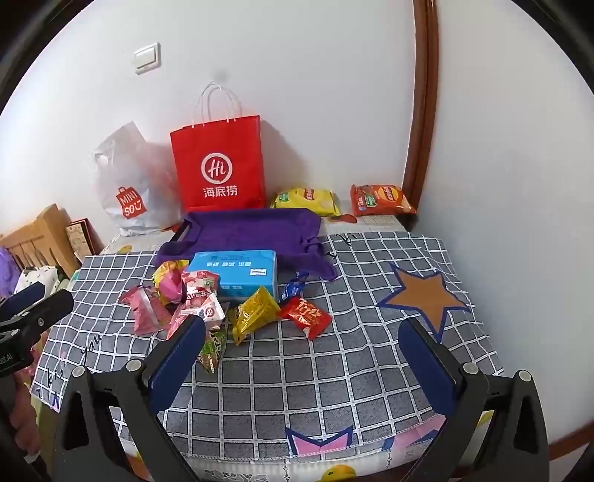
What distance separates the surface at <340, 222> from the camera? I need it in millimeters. 603 mm from the camera.
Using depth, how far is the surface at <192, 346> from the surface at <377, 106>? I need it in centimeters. Approximately 70.4 cm.
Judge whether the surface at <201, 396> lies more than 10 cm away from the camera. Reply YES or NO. YES
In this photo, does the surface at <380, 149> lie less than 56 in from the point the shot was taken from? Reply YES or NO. YES
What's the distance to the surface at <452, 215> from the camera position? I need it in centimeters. The depth is 51.1 cm.
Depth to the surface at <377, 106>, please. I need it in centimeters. 53.9 cm.
